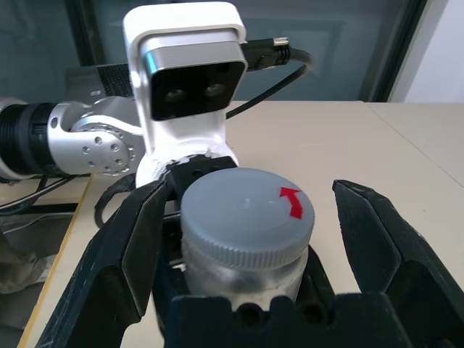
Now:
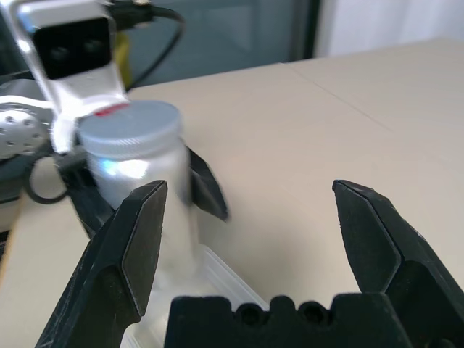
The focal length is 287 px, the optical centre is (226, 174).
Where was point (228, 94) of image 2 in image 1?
[301, 125]
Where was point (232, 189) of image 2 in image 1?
hidden
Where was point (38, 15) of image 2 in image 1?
[165, 53]
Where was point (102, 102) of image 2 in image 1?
[198, 145]
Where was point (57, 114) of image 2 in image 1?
[148, 151]
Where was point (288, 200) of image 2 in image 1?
hidden
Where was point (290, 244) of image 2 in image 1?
hidden
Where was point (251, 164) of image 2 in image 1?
[320, 213]
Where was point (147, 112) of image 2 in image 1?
[265, 188]
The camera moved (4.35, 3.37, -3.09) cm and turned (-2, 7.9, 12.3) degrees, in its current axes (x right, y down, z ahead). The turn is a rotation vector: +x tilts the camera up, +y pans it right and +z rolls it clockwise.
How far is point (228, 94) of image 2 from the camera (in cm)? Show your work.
In image 1: (301, 125)
Lens distortion: small
Corrected for the turn = (301, 125) rotated by (2, -7.9, -12.3) degrees = (248, 105)
Parallax in x = 248 - 228 = 20 px
Pixels from centre = 248 - 226 = 22 px
Depth = (focal length * move right - pixels from centre * move ahead) / parallax = (287 * 4.35 - 22 * (-3.09)) / 20 = (1248.45 - (-67.98)) / 20 = 1316.43 / 20 = 65.8 cm
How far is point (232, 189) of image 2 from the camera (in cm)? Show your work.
In image 1: hidden, so can't triangulate
Depth by eye: about 40.4 cm
